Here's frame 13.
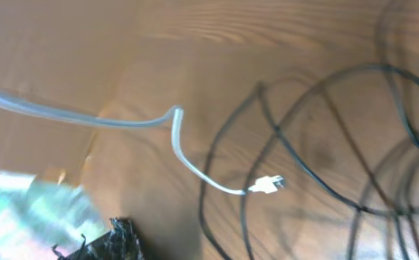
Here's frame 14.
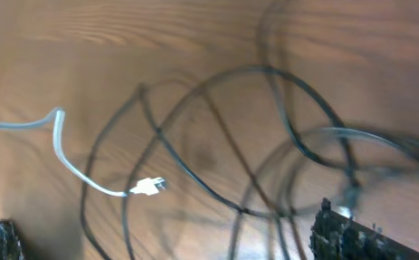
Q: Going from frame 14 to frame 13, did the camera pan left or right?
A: left
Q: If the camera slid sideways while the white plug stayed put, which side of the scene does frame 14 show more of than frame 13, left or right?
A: right
